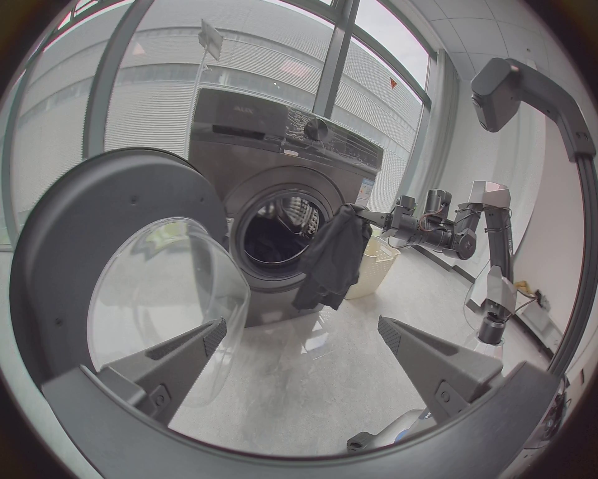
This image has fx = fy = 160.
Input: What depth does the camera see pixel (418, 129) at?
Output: The range from the camera to pixel (418, 129) is 1.491 meters.
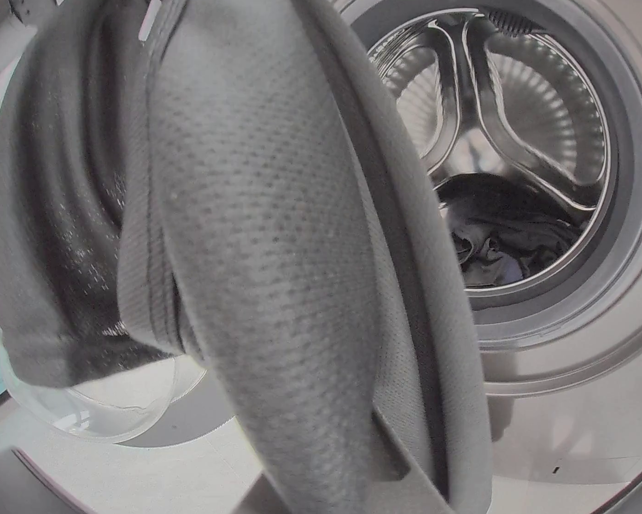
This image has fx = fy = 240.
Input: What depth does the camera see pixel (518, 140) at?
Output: The range from the camera to pixel (518, 140) is 0.288 meters.
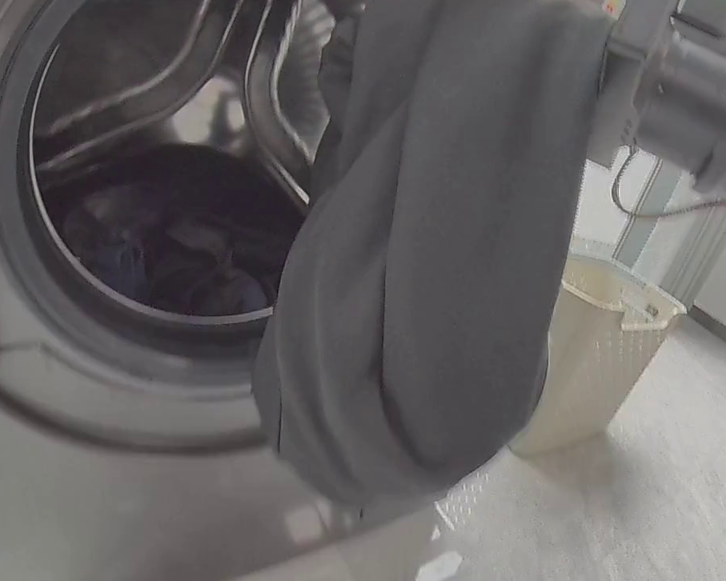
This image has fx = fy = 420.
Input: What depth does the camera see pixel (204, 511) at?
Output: The range from the camera to pixel (204, 511) is 0.372 meters.
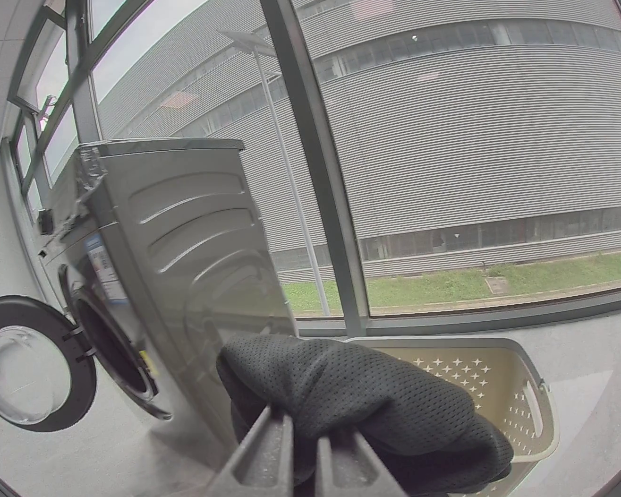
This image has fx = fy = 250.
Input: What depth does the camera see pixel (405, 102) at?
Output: The range from the camera to pixel (405, 102) is 0.753 meters.
